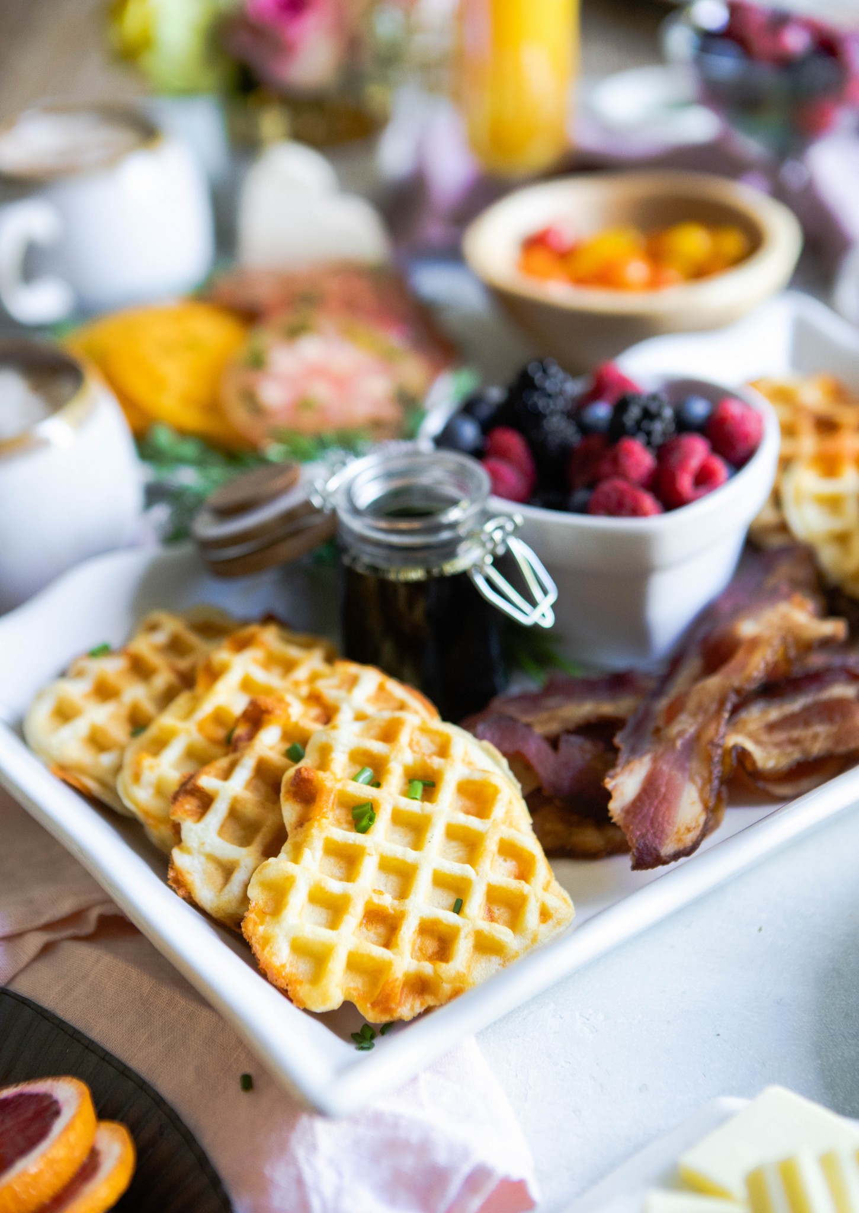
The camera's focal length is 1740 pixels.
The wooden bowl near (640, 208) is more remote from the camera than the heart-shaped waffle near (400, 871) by 275 mm.
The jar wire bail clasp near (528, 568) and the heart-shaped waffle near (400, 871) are 104 mm apart.
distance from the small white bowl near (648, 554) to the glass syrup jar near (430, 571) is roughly 65 mm
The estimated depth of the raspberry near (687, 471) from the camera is 514 mm.
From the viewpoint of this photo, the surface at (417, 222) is 799 mm away.
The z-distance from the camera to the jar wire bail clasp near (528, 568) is 511 mm.
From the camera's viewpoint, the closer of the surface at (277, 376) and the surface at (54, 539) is the surface at (54, 539).
